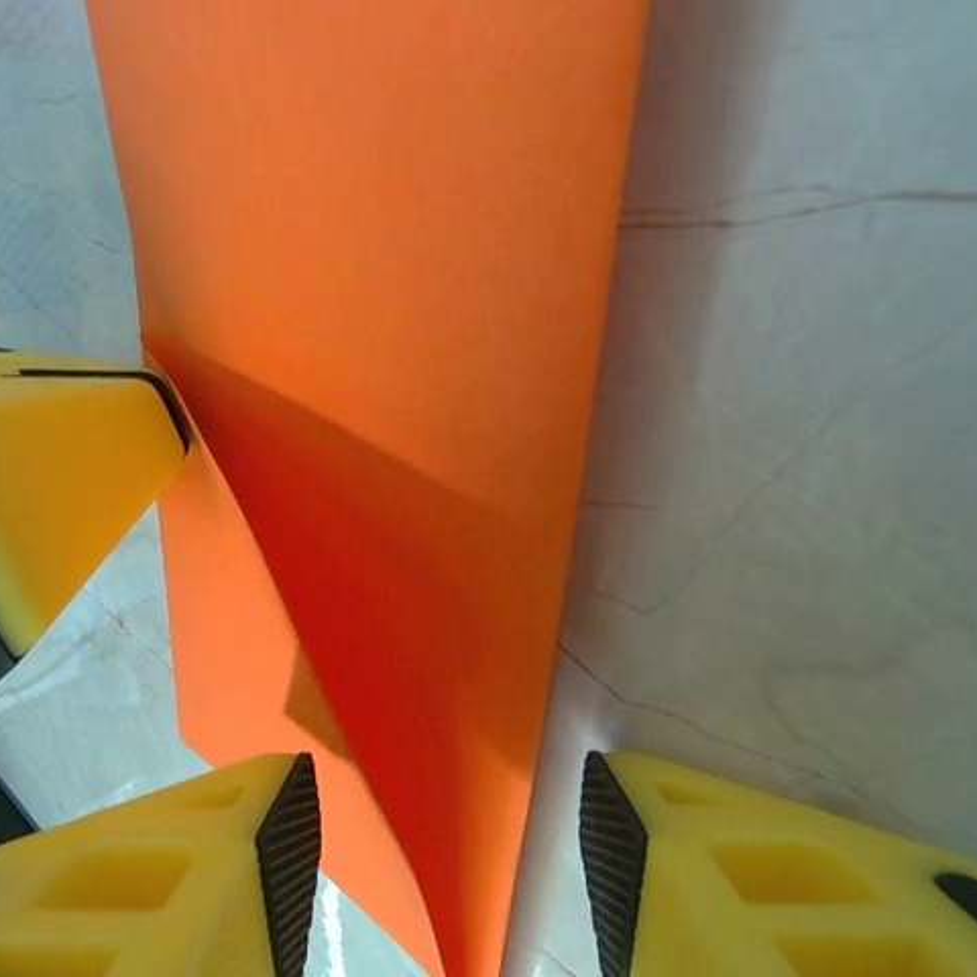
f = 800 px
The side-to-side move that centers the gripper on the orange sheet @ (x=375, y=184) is 8 mm to the left.
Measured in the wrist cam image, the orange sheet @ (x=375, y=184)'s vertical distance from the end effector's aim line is 64 mm up.
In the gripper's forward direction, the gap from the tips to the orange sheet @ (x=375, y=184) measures 26 mm.
